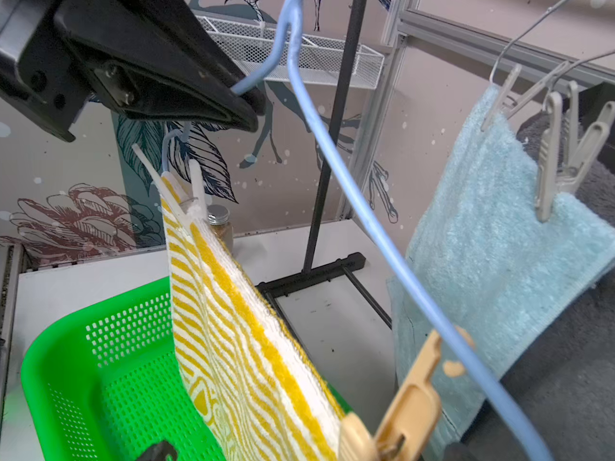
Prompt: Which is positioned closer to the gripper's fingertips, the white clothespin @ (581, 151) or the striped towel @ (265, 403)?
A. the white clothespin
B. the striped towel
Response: B.

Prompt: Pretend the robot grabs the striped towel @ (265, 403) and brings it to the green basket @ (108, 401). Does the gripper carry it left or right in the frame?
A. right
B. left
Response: B.

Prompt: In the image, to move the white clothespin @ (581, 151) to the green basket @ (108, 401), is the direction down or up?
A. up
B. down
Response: B.

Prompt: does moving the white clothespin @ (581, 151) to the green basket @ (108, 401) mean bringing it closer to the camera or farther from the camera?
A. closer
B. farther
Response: B.

